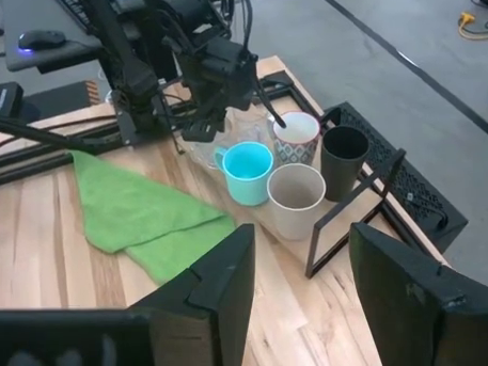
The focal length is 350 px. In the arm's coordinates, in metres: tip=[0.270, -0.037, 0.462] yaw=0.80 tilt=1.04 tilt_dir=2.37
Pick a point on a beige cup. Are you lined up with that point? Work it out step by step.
Beige cup: at (295, 180)
Spot straight below the gripper: below the image
Error right in the image ≈ 0.030 m
Error up in the image ≈ 0.287 m
Image right, in the arm's axes = (cos(yaw), sin(yaw)) = (cos(0.80), sin(0.80)) = (0.697, 0.717)
Image up, in the arm's axes = (-sin(yaw), cos(yaw)) = (-0.717, 0.697)
Move = error right × image right + error up × image up = 0.030 × (0.697, 0.717) + 0.287 × (-0.717, 0.697) = (-0.185, 0.222) m
Target = tip + move = (0.270, -0.037) + (-0.185, 0.222) = (0.085, 0.185) m
Length of the move = √((-0.185)² + 0.222²) = 0.289 m
Lined up (within 0.02 m)? 0.289 ≥ 0.02, so no
